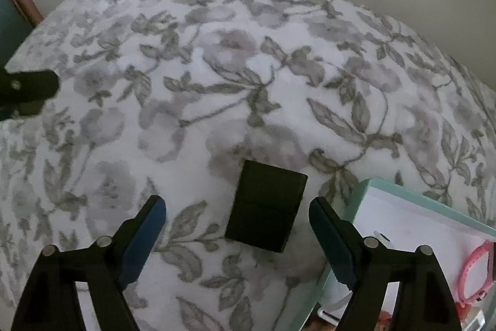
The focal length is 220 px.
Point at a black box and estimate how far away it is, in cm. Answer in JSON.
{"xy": [269, 193], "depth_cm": 12.3}
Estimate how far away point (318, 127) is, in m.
0.17
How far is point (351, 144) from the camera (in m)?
0.16
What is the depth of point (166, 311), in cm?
11.7
